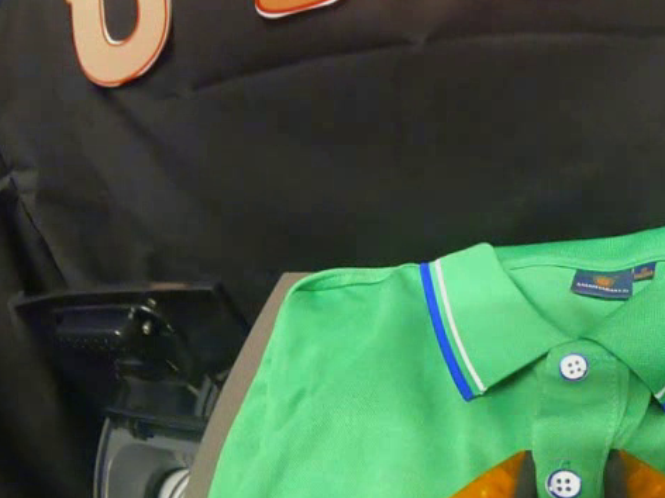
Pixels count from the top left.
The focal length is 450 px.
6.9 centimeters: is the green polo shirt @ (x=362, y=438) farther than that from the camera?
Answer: Yes
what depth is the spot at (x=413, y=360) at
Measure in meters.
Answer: 0.18 meters
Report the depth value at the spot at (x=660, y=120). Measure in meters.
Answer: 0.41 meters
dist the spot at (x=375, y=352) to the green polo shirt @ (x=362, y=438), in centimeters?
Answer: 4 centimeters
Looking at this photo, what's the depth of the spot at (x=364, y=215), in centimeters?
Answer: 68 centimeters
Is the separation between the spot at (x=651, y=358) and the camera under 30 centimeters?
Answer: Yes
